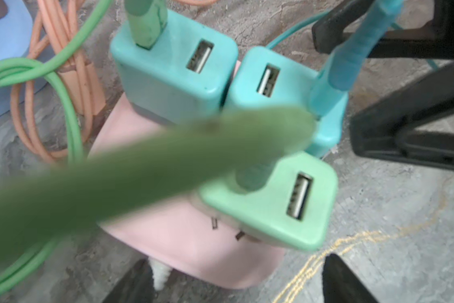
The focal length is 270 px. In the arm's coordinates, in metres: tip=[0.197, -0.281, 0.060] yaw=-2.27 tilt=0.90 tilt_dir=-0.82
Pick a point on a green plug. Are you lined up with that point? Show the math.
Green plug: at (276, 202)
Where the gripper would land, going straight down: (228, 267)
Error right in the image ~ 0.008 m
Error up in the image ~ 0.018 m
Image right, in the arm's axes = (cos(yaw), sin(yaw)) = (cos(-2.27), sin(-2.27)) = (-0.644, -0.765)
Image up, in the arm's axes = (-sin(yaw), cos(yaw)) = (0.765, -0.644)
Move = error right * image right + error up * image up = 0.008 * (-0.644, -0.765) + 0.018 * (0.765, -0.644) = (0.009, -0.018) m
Target = tip + move = (0.197, -0.281) + (0.009, -0.018) = (0.206, -0.299) m
Distance to move = sqrt(0.009**2 + (-0.018)**2) = 0.02012 m
Lined up (within 0.02 m)? 0.02012 >= 0.02, so no
